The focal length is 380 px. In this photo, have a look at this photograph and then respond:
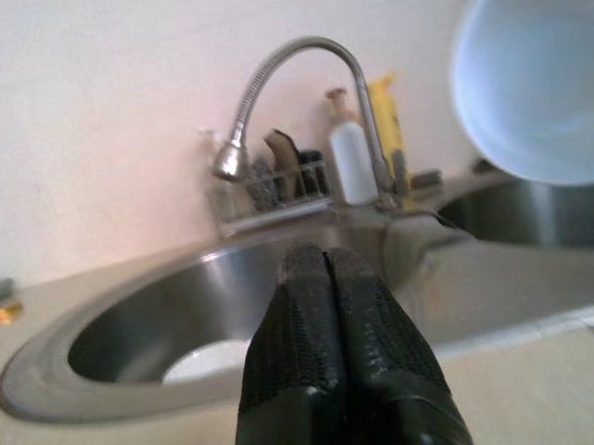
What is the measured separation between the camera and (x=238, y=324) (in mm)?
580

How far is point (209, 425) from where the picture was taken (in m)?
0.173

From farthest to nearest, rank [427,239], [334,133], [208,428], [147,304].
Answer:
1. [334,133]
2. [147,304]
3. [427,239]
4. [208,428]

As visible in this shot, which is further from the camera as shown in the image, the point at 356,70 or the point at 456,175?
the point at 456,175

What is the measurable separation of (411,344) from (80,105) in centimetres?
76.8

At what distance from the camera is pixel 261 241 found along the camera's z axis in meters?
0.609

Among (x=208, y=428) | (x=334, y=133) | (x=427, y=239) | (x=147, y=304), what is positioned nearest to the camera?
(x=208, y=428)

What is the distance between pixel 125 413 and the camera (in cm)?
20.1

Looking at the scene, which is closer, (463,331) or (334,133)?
(463,331)

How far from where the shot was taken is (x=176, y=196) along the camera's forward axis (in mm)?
699

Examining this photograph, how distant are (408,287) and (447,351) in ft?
0.303

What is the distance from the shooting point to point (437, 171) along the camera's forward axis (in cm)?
66.4

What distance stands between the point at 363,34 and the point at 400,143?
0.647 ft

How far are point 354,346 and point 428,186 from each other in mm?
627

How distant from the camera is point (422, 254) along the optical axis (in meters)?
0.348

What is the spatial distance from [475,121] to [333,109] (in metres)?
0.404

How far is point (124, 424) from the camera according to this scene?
0.627 feet

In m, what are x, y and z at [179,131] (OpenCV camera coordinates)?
(-0.213, -0.163, 0.677)

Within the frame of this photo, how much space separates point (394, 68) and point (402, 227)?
1.122 ft

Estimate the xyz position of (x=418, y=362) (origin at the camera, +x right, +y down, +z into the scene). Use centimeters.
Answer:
(1.9, 2.3, 6.0)

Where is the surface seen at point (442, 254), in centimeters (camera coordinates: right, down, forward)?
(12.4, 2.9, 32.2)

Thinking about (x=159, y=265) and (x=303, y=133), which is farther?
(x=303, y=133)

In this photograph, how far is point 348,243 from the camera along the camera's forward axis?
1.815 ft
